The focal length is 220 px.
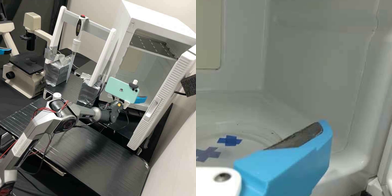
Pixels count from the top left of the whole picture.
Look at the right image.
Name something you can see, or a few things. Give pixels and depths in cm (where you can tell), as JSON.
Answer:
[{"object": "back wall", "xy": [243, 42], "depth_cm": 39.6}, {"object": "clear dish", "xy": [251, 150]}]

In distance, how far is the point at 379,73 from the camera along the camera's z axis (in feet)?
0.70

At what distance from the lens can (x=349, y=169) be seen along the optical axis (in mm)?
226

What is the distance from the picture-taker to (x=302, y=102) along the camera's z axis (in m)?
0.33

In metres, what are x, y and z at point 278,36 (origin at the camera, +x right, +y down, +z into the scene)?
(-0.027, -0.105, 0.375)

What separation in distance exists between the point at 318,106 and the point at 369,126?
8.3cm

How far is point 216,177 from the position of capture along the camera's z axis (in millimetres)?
68

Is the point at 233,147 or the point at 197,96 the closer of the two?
the point at 233,147

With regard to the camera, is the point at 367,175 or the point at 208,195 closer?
the point at 208,195

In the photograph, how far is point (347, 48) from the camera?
0.25m

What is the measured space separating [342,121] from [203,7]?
0.923 feet

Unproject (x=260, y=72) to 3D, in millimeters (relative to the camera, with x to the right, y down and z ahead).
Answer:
(-65, -50, 427)

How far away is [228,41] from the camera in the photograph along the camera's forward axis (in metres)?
0.38

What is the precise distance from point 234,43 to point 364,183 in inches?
11.93

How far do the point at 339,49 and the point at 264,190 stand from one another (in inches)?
8.49

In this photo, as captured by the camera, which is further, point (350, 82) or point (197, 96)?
point (197, 96)

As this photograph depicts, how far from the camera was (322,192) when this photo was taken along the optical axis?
8.20 inches

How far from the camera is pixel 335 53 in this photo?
261 mm
